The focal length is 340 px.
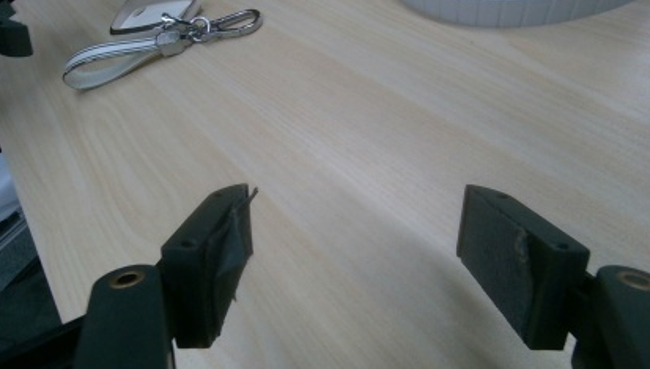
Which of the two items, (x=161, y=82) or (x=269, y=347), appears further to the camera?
(x=161, y=82)

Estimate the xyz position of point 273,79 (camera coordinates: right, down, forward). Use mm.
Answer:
(-31, -62, 203)

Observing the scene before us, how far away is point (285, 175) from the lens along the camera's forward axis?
0.169 meters

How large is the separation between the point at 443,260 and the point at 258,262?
0.254ft

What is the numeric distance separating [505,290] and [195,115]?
7.38 inches

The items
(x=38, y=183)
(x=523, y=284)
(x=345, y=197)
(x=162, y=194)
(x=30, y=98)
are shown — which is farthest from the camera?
(x=30, y=98)

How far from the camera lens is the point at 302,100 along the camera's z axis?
0.189 metres

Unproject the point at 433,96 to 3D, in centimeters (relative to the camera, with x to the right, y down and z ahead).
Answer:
(5.3, -4.3, 16.6)

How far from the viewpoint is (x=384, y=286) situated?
133 mm

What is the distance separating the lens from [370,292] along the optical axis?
0.133 meters

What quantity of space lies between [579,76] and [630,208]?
0.208 feet

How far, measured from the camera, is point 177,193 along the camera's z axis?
183 millimetres

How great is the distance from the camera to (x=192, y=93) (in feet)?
0.714

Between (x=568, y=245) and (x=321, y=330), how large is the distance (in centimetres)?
9.3

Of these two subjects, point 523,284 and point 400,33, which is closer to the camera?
point 523,284

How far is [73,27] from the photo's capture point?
0.308 metres

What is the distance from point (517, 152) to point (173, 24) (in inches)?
9.22

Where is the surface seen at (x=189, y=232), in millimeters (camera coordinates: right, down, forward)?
(-29, 10, 72)

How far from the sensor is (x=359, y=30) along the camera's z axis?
0.202 meters

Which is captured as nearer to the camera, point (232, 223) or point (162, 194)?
point (232, 223)

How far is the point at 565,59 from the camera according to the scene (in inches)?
6.14

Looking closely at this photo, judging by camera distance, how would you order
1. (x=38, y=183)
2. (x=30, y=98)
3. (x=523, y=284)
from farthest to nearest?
1. (x=30, y=98)
2. (x=38, y=183)
3. (x=523, y=284)

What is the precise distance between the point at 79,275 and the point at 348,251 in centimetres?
14.3
